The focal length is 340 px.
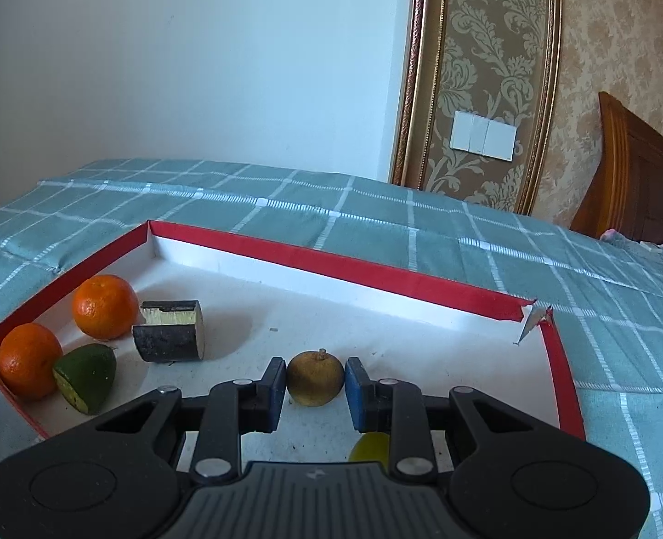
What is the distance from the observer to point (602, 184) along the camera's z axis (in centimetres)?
73.1

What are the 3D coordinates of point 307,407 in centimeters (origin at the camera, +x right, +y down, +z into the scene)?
(-1.2, 7.0, 16.5)

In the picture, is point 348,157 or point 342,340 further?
point 348,157

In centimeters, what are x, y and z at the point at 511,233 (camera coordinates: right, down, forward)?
(24.7, -5.2, 42.4)

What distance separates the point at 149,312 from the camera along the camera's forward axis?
164 millimetres

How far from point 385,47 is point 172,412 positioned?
0.824 meters

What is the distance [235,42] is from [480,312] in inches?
29.56

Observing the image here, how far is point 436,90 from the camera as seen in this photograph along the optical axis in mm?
641

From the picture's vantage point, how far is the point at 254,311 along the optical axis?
22.3 centimetres

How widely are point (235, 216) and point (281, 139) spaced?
1.521 feet

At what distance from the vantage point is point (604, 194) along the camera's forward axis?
0.724 meters

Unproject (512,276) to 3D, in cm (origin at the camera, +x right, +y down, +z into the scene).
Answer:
(18.6, 0.6, 31.7)

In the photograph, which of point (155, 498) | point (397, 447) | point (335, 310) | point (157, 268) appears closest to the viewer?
point (155, 498)

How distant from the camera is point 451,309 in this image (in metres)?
0.225

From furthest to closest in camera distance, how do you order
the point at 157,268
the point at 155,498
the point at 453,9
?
the point at 453,9 > the point at 157,268 > the point at 155,498

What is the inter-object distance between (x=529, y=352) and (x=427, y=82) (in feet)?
2.036

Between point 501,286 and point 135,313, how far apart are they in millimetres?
305

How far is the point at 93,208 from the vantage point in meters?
0.364

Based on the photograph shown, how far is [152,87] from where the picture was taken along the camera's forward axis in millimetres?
658

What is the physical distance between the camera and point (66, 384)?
4.82 inches

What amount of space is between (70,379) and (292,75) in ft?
2.458

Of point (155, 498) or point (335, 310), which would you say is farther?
point (335, 310)

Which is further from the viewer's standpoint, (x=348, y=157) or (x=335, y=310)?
(x=348, y=157)
